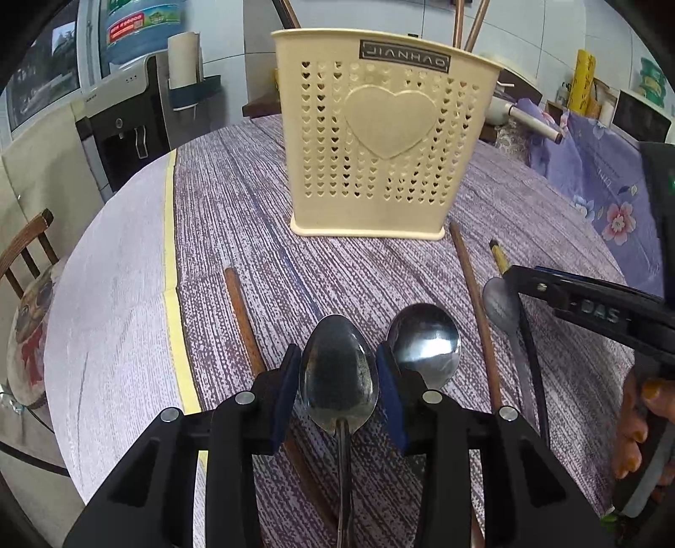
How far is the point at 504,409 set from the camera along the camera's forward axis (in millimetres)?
64

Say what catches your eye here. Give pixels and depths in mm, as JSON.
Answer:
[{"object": "cream perforated utensil holder", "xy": [371, 139], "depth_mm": 142}, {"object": "bench", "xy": [126, 295], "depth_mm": 156}]

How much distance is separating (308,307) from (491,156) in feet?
1.514

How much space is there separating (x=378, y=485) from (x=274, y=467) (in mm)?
50

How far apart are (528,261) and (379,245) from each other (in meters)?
0.152

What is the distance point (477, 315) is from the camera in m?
0.158

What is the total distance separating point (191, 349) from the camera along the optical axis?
0.442 ft

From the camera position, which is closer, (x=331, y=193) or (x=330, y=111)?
(x=330, y=111)

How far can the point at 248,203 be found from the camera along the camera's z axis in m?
0.233

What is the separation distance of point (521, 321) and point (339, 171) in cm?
17.0

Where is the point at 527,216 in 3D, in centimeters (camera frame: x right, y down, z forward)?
(24.1, -8.6, 25.7)

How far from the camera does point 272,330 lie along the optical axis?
14.9 cm

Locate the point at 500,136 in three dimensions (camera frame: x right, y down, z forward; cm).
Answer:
(50.7, -45.8, 59.5)

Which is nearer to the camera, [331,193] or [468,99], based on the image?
[468,99]

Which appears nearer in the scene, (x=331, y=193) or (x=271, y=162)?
(x=331, y=193)

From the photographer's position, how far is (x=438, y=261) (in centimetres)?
19.3

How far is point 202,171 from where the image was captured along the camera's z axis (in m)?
0.283

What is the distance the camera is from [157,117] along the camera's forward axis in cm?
45.1
